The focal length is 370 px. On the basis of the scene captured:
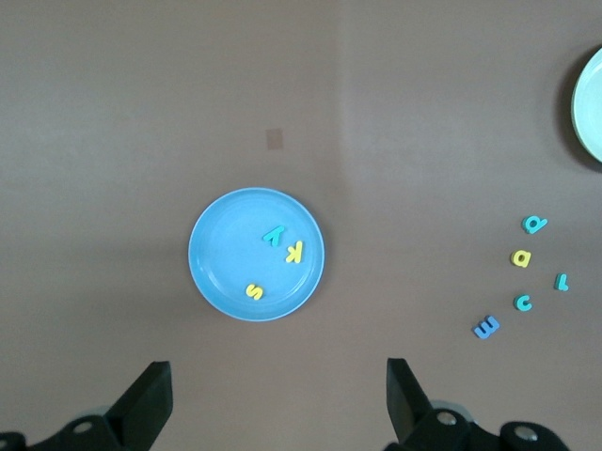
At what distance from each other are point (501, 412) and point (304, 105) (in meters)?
0.58

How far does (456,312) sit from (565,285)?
174 millimetres

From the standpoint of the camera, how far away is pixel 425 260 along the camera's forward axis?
0.56 metres

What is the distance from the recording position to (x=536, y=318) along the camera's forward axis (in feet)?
1.88

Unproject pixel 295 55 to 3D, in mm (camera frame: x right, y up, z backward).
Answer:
(-12, 252, -525)

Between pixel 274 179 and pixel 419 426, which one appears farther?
pixel 274 179

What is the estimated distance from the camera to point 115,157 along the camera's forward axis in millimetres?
537

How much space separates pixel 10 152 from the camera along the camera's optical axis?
53.4 centimetres

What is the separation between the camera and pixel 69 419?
1.905 feet

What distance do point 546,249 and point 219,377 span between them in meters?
0.55

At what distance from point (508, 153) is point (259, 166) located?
375 mm

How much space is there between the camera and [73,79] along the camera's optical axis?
0.52 metres

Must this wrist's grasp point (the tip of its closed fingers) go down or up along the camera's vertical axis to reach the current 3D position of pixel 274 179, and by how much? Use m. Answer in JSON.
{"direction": "up", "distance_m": 0.136}

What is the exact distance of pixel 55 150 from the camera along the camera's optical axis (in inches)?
21.05

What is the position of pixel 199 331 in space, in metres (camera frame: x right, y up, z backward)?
(-0.162, -0.159, -0.568)

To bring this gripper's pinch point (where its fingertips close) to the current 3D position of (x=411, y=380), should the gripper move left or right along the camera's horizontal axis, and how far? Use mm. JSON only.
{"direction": "right", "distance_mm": 49}

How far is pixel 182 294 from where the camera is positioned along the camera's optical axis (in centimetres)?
56.1

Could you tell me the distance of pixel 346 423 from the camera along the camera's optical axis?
58.9 centimetres

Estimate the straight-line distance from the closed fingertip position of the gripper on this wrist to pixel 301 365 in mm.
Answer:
441

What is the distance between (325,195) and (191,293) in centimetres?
25.5

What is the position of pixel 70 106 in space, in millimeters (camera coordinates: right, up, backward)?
(-342, 180, -528)

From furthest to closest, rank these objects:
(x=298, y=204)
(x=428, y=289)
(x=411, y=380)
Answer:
(x=428, y=289) → (x=298, y=204) → (x=411, y=380)

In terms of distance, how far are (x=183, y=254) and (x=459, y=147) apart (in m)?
0.45

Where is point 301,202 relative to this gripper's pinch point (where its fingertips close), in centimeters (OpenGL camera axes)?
(0.7, 10.3, -38.4)

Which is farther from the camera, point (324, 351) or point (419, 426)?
point (324, 351)

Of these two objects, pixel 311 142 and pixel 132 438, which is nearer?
pixel 132 438

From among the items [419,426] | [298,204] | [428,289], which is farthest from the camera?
[428,289]
